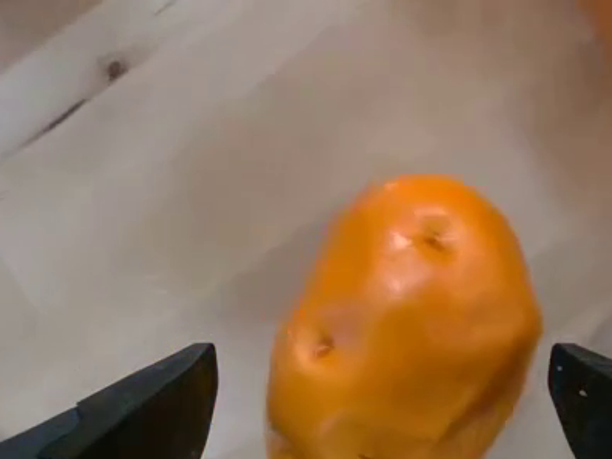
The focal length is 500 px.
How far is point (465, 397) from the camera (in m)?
0.100
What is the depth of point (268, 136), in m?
0.146
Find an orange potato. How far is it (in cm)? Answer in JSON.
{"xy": [402, 356], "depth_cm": 9.5}
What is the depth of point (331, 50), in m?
0.143
